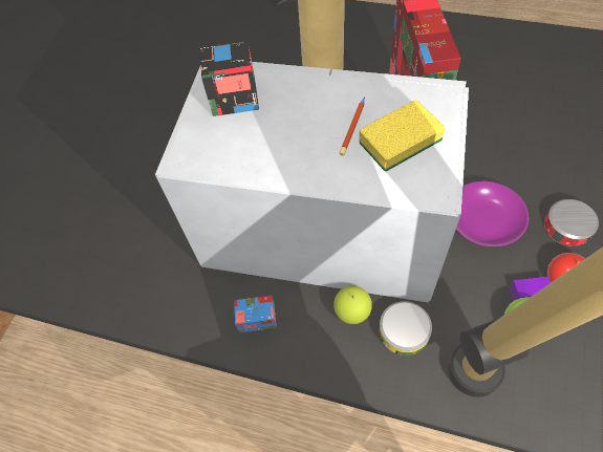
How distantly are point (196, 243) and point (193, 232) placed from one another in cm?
4.1

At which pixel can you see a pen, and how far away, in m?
[351,128], 0.773 m

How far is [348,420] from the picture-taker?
1.607 m

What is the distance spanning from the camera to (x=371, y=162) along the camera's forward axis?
2.460ft

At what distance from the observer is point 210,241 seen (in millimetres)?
904

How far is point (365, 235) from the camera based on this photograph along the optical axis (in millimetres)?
783

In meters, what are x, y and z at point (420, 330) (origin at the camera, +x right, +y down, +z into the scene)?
(0.193, 0.171, 0.876)

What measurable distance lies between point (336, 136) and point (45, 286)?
24.55 inches

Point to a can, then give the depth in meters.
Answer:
(405, 328), 0.880 meters

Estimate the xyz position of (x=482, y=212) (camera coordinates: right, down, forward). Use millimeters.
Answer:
(344, -26, 1019)

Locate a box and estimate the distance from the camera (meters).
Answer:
(229,79), 0.754 meters

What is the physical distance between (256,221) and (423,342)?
332mm

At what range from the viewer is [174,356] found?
3.046ft

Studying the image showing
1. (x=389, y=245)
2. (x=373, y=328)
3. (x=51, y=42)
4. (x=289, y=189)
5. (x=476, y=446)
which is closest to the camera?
(x=289, y=189)

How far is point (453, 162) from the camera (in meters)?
0.741

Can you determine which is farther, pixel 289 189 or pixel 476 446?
pixel 476 446

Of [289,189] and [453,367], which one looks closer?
[289,189]

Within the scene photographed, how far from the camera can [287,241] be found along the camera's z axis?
84.8cm

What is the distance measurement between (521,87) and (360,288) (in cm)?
62.6

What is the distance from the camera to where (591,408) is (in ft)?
2.727
